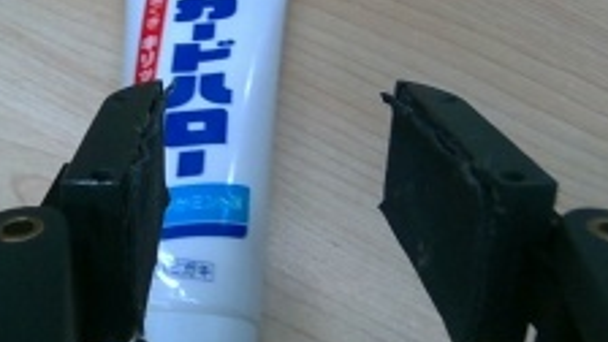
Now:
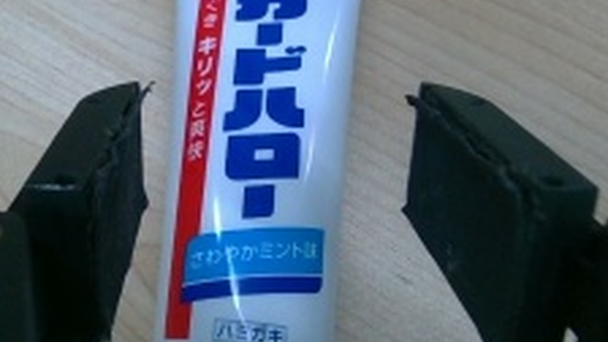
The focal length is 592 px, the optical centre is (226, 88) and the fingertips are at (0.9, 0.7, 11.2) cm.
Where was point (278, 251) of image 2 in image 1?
[207, 202]
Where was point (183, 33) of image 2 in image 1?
[130, 35]
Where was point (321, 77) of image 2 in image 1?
[249, 65]
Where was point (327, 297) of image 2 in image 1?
[252, 242]
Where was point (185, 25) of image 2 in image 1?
[132, 29]
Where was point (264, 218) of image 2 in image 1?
[196, 177]
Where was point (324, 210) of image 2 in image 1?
[250, 172]
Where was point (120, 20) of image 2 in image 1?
[78, 32]
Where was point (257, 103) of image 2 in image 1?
[191, 86]
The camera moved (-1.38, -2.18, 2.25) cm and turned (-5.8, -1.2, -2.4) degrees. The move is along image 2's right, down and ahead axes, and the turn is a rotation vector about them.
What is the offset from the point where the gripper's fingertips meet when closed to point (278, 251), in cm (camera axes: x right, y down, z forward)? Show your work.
Match in image 1: (207, 202)
Lens distortion: small
With the camera's turn undone = (207, 202) rotated by (5.8, 1.2, 2.4) degrees = (216, 140)
Disparity in y = 140 - 251 = -111 px
Pixels from centre = 140 - 88 = 52 px
Depth = (focal length · move down - pixels from centre · move ahead) / disparity = (592 · (-2.18) - 52 · 2.25) / (-111) = (-1290.56 - 117) / (-111) = -1407.56 / (-111) = 12.7 cm
Right of the camera = (x - centre x) · depth / focal length = (278 - 226) · 12.7 / 592 = 1.1 cm
Down from the camera = (y - centre y) · depth / focal length = (251 - 88) · 12.7 / 592 = 3.5 cm
From the fingertips = (right, down, depth) - fingertips = (1.1, 3.5, 12.7) - (0.9, 0.7, 11.2) = (0.2, 2.8, 1.5) cm
Would closing now pinch that exact spot? no
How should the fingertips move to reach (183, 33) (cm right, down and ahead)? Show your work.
Match in image 1: (130, 35)
Lens distortion: small
With the camera's turn undone = (130, 35) rotated by (5.8, 1.2, 2.4) degrees = (145, -30)
Disparity in y = -30 - 33 = -63 px
Pixels from centre = -30 - 88 = -118 px
Depth = (focal length · move down - pixels from centre · move ahead) / disparity = (592 · (-2.18) - (-118) · 2.25) / (-63) = (-1290.56 - (-265.5)) / (-63) = -1025.06 / (-63) = 16.3 cm
Right of the camera = (x - centre x) · depth / focal length = (183 - 226) · 16.3 / 592 = -1.2 cm
Down from the camera = (y - centre y) · depth / focal length = (33 - 88) · 16.3 / 592 = -1.5 cm
From the fingertips = (right, down, depth) - fingertips = (-1.2, -1.5, 16.3) - (0.9, 0.7, 11.2) = (-2.1, -2.2, 5.1) cm
Would closing now pinch that exact spot? no
